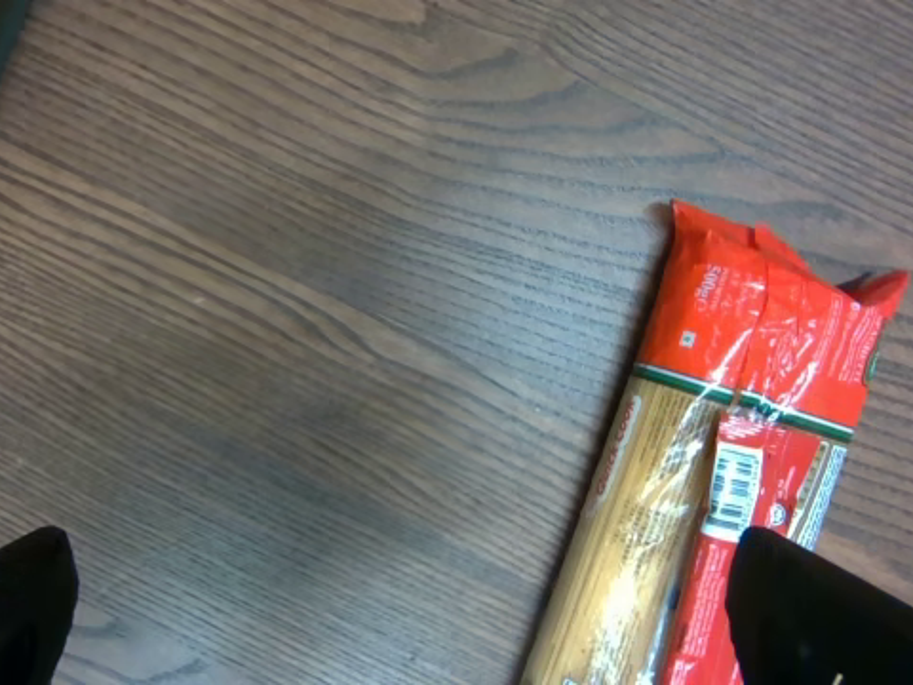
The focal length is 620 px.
**Question:** Would you say the red pasta packet is left or right of the gripper? Tell me briefly.
**Answer:** From what I can see, right.

**Question:** The red pasta packet — how far ahead of the fingertips along the approach axis? Tell me briefly.
**Answer:** Estimated 12.1 centimetres.

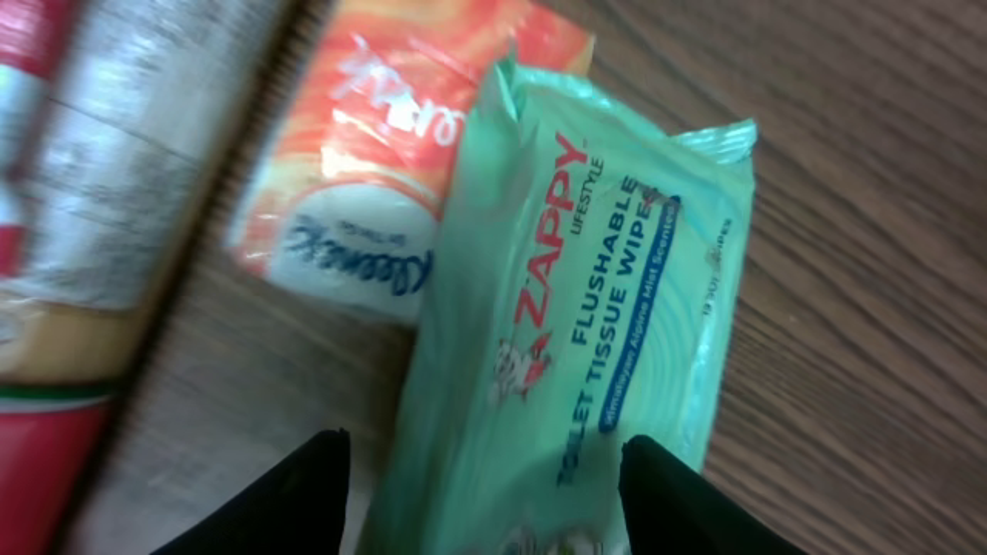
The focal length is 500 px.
**Question:** Would you say the orange pouch is left or right of the gripper? Tell me briefly.
**Answer:** From what I can see, left.

**Question:** The green packet — how far ahead of the fingertips along the approach axis? Tell me briefly.
**Answer:** Estimated 1.0 centimetres.

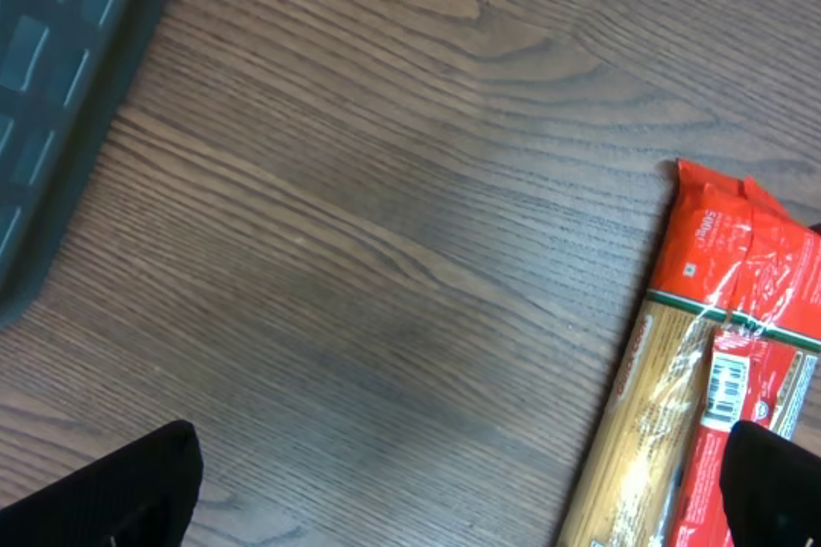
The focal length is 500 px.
**Question:** Would you say the red pasta packet is left or right of the gripper? Tell me briefly.
**Answer:** From what I can see, right.

**Question:** The red pasta packet — how far ahead of the fingertips along the approach axis? Tell me briefly.
**Answer:** Estimated 11.9 centimetres.

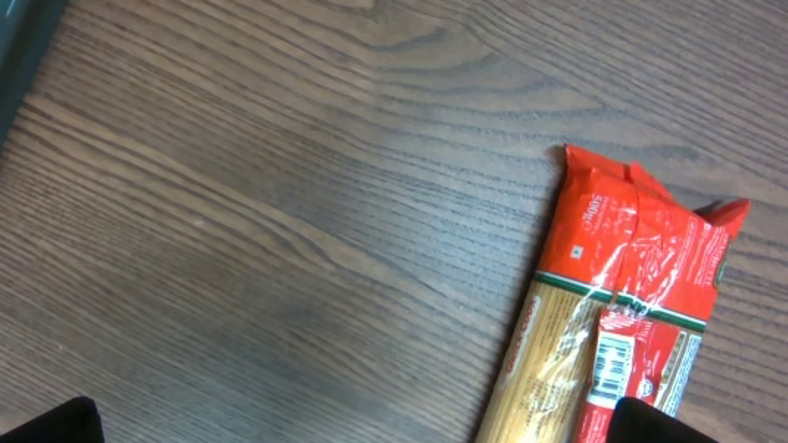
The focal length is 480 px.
**Question:** Would you say the red pasta packet is left or right of the gripper? Tell me briefly.
**Answer:** From what I can see, right.

**Question:** The red pasta packet — how far ahead of the fingertips along the approach axis? Tell me briefly.
**Answer:** Estimated 12.1 centimetres.

